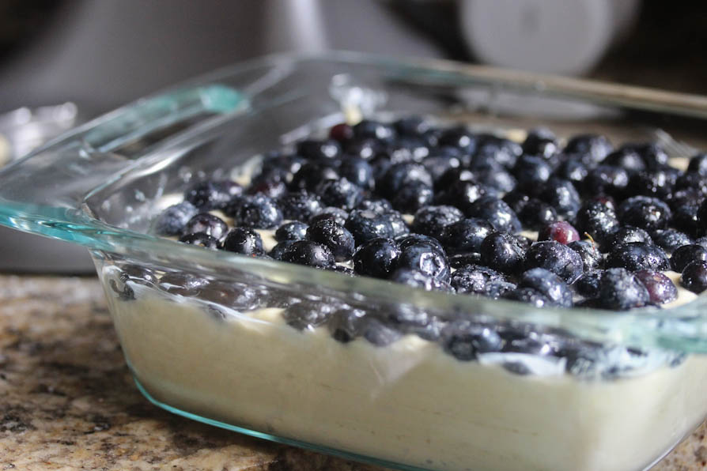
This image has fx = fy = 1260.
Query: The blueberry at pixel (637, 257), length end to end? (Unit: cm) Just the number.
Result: 1.5
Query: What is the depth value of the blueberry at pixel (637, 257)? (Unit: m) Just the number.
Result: 0.309
